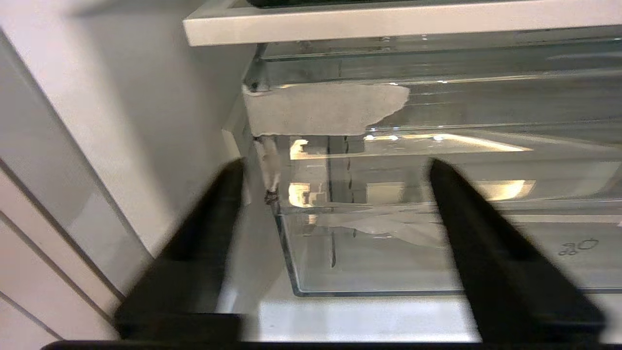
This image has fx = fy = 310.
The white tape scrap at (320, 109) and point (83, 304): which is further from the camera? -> Point (83, 304)
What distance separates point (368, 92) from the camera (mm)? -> 111 mm
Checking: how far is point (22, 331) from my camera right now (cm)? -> 21.2 cm
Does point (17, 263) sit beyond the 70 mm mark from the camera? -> Yes
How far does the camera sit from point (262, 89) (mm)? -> 112 mm
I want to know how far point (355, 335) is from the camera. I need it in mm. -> 190 mm
